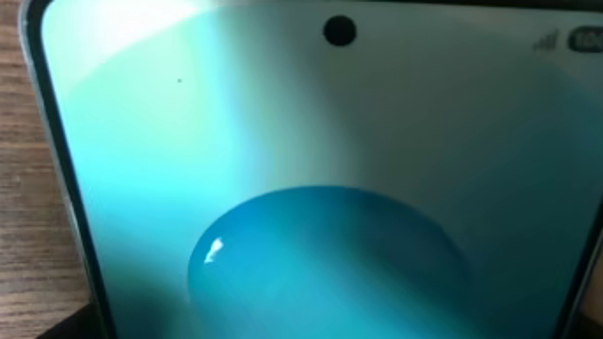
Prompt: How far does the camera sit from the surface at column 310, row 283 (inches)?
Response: 2.9

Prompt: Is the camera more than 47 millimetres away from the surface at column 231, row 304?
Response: Yes

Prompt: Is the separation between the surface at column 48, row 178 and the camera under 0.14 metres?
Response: Yes

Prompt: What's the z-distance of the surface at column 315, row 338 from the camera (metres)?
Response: 0.080

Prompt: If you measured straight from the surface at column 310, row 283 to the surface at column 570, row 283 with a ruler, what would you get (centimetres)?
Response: 3.4

